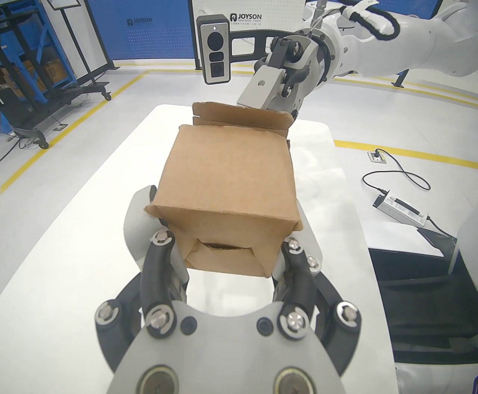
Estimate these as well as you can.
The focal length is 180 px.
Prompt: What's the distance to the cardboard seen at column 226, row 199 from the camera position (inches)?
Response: About 3.6 inches.

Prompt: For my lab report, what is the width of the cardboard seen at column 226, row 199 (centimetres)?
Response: About 7.4 centimetres.

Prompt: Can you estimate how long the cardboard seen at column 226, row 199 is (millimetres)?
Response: About 119 millimetres.

